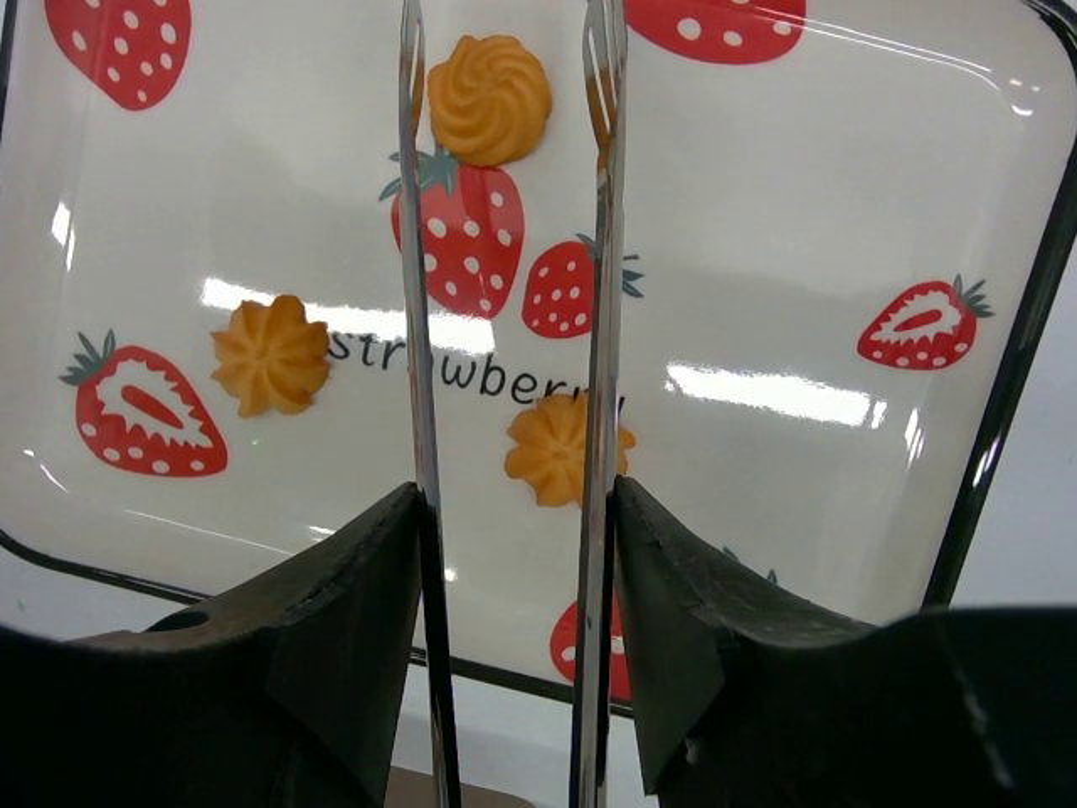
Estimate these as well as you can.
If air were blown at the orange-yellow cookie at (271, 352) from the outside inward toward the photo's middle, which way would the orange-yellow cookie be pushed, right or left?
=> right
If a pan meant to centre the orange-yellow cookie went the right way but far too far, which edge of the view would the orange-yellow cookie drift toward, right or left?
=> right
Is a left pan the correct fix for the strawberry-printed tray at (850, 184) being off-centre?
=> no
